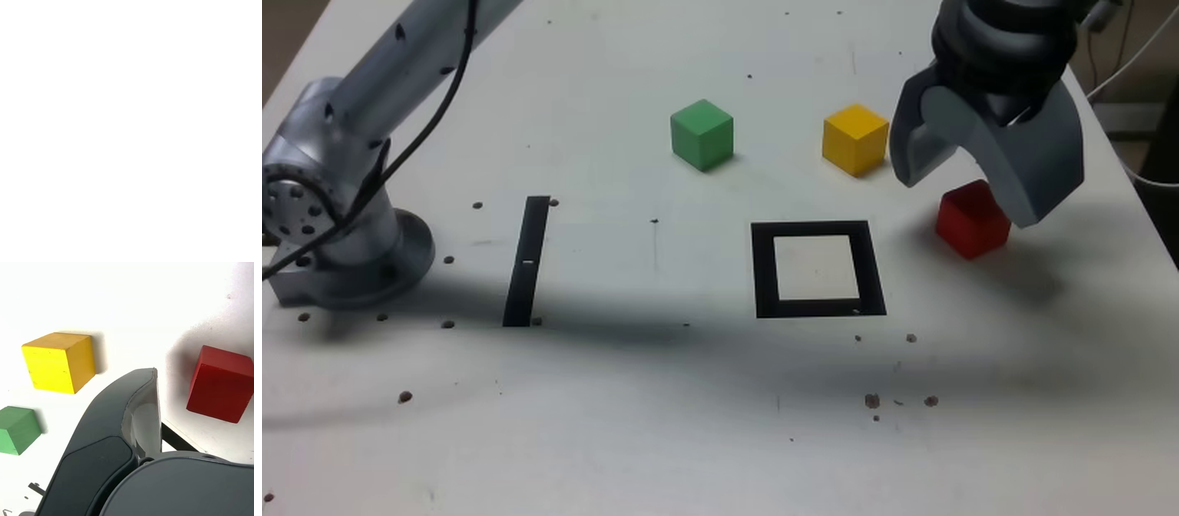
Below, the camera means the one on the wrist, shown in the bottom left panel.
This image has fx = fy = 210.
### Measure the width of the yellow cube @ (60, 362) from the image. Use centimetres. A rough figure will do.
It measures about 6 cm.

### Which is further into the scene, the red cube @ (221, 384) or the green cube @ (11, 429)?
I'd go with the green cube.

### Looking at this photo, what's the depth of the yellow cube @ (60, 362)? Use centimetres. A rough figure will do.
Approximately 16 cm.

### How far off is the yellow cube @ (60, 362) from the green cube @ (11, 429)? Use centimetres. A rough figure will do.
Best guess: 13 cm.

